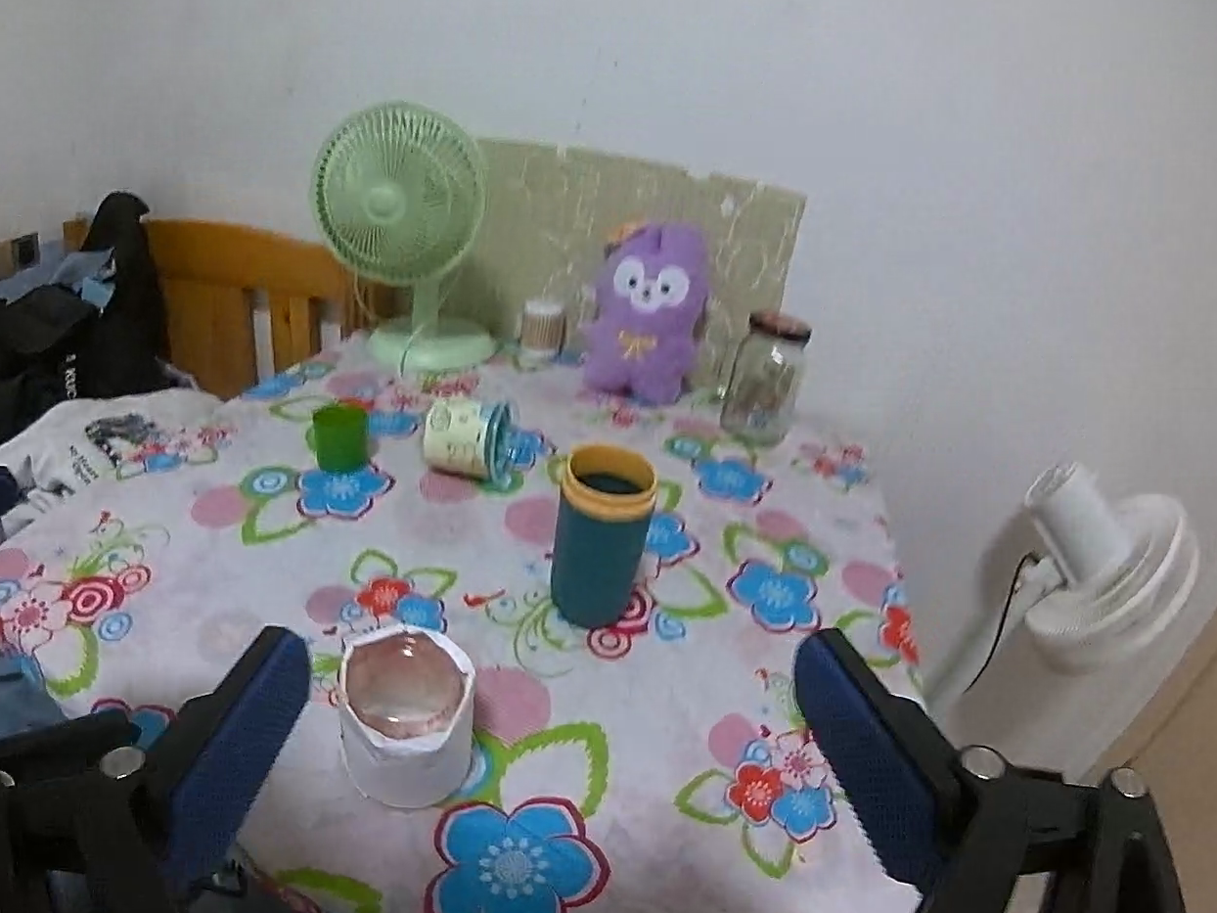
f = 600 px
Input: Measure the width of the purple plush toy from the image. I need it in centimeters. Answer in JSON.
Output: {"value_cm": 12.5}
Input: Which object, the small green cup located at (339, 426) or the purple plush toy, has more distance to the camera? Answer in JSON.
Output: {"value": "purple plush toy"}
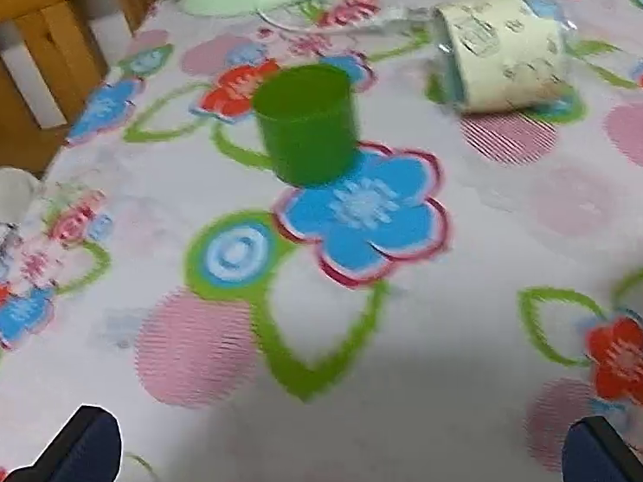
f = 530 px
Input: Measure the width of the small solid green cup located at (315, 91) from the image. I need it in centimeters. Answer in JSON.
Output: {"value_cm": 4.7}
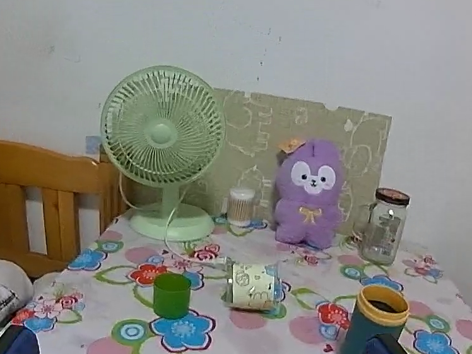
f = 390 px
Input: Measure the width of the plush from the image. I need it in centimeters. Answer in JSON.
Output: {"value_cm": 12.8}
